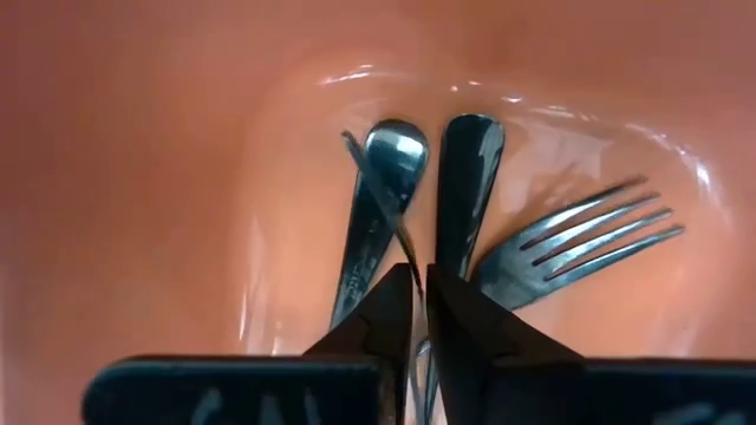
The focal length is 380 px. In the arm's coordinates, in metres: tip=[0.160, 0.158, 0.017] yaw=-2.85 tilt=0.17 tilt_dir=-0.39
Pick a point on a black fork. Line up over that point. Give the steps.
Black fork: at (382, 195)
Spot straight below the gripper: (421, 259)
Error right in the image ≈ -0.013 m
Error up in the image ≈ 0.020 m
Image right, in the arm's axes = (cos(yaw), sin(yaw)) = (cos(-2.85), sin(-2.85)) = (-0.958, -0.287)
Image up, in the arm's axes = (-sin(yaw), cos(yaw)) = (0.287, -0.958)
Move = error right × image right + error up × image up = -0.013 × (-0.958, -0.287) + 0.020 × (0.287, -0.958) = (0.018, -0.015) m
Goal = tip + move = (0.160, 0.158) + (0.018, -0.015) = (0.178, 0.143) m
Length of the move = √(0.018² + (-0.015)²) = 0.023 m
Lined up before moving (within 0.02 m)? 0.023 ≥ 0.02, so no
